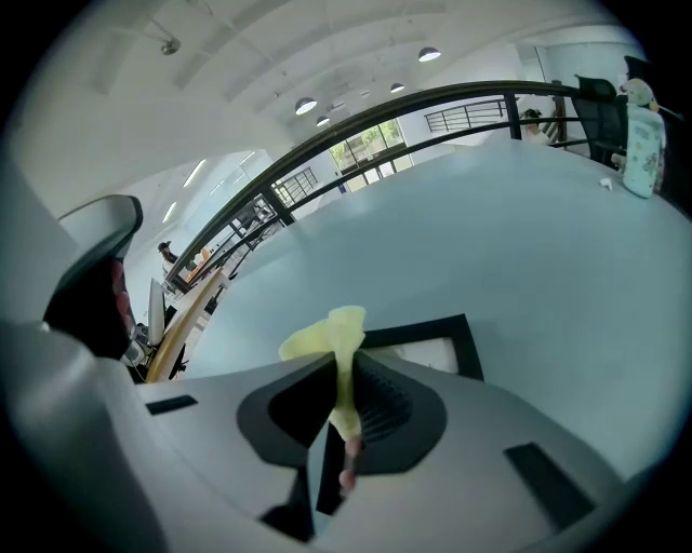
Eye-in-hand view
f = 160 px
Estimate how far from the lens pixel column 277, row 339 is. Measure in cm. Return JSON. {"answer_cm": 21.1}
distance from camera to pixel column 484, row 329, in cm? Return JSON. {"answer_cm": 10.4}
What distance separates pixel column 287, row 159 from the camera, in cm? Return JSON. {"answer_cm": 67.1}
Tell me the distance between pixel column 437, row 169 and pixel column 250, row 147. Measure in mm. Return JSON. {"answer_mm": 4694}
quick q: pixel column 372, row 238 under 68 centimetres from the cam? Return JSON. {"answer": true}
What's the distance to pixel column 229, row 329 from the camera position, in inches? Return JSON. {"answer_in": 11.5}
